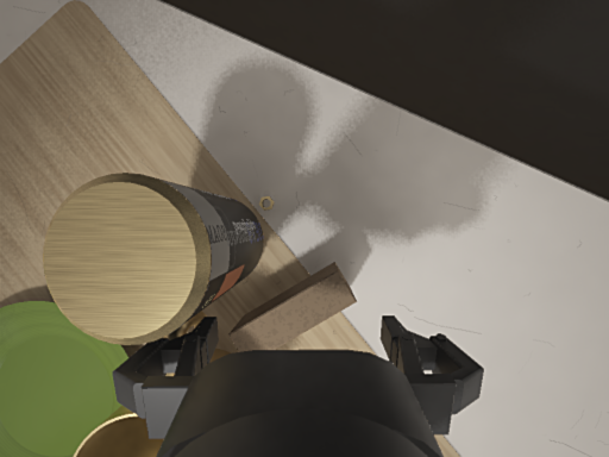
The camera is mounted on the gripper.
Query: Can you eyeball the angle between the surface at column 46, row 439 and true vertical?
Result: 90 degrees
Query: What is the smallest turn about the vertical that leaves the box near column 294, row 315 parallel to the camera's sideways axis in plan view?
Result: 31 degrees
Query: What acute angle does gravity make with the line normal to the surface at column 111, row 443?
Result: 88 degrees
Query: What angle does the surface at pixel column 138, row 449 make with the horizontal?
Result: 86 degrees
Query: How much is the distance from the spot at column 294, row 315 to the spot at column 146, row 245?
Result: 105 mm
